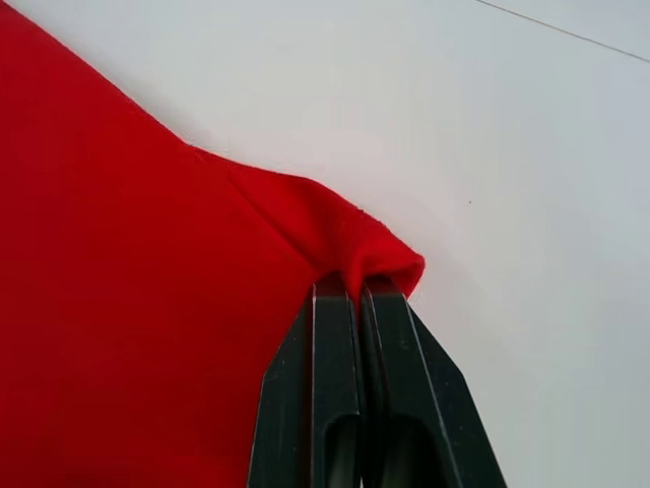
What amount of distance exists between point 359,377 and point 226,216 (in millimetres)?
67

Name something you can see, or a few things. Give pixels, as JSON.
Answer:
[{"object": "t-shirt", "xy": [133, 304]}]

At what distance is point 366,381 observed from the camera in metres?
0.06

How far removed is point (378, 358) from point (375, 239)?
0.04m

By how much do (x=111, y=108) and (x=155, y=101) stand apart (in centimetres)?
1.6

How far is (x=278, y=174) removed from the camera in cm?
11.5

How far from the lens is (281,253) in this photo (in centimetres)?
10.5

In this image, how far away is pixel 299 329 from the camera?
0.07 m

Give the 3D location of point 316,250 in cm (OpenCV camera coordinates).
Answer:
(-0.2, 0.2, 10.2)

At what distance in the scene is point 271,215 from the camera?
4.33 inches

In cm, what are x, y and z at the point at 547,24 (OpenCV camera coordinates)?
(9.4, -9.2, 16.7)

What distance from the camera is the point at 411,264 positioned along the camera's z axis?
0.10 meters

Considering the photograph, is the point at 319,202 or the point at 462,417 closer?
the point at 462,417

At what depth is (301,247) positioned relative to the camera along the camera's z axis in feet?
0.34

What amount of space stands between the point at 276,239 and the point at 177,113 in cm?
6.2

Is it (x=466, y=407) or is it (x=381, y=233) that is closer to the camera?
(x=466, y=407)

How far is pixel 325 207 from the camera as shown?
10.7 centimetres

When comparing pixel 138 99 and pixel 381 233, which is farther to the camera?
pixel 138 99
